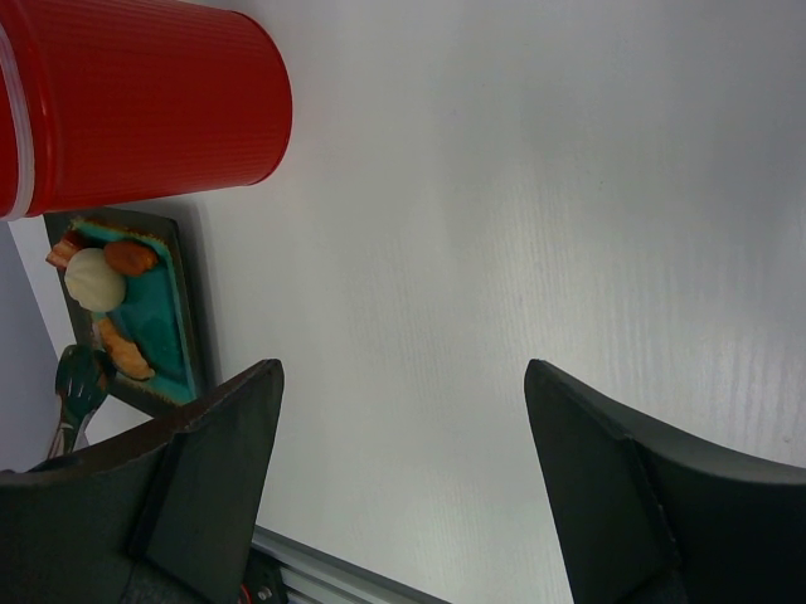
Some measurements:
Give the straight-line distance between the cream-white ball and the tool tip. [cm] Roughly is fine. 40 centimeters.
